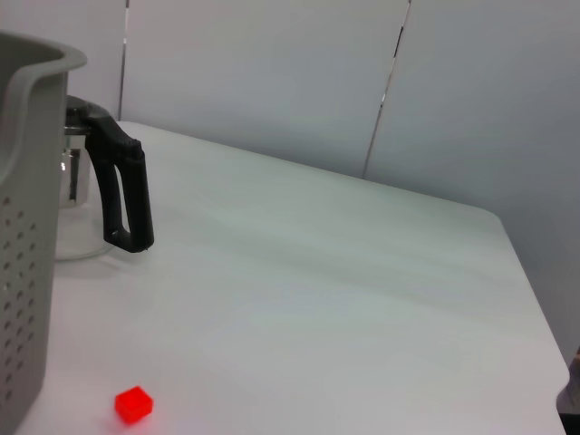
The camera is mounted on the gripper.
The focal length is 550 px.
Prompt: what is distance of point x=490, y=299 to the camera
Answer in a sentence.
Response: I'd estimate 55 cm.

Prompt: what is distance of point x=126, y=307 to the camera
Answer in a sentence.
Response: I'd estimate 42 cm.

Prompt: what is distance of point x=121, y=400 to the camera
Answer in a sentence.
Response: I'd estimate 32 cm.

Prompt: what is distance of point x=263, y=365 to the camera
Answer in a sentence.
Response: I'd estimate 39 cm.

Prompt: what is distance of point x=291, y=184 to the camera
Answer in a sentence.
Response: I'd estimate 74 cm.

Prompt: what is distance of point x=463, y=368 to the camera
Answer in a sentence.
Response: I'd estimate 44 cm.

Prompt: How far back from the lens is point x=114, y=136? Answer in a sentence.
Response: It's roughly 42 cm from the lens.

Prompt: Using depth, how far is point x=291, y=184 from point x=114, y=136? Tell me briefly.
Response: Just about 35 cm.

